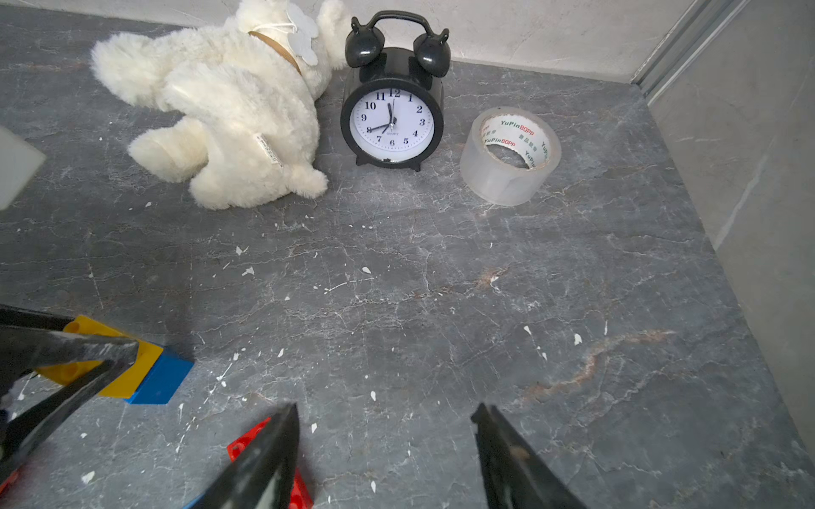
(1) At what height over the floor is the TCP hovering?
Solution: 15.2cm.
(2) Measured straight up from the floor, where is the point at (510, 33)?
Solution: 3.1cm.
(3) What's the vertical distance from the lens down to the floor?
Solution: 26.0cm.
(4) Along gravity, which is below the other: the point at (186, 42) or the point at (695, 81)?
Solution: The point at (695, 81).
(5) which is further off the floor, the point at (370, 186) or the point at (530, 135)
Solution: The point at (530, 135).
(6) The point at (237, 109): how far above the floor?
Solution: 10.7cm.
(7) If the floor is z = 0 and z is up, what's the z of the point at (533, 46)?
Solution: 1.9cm.
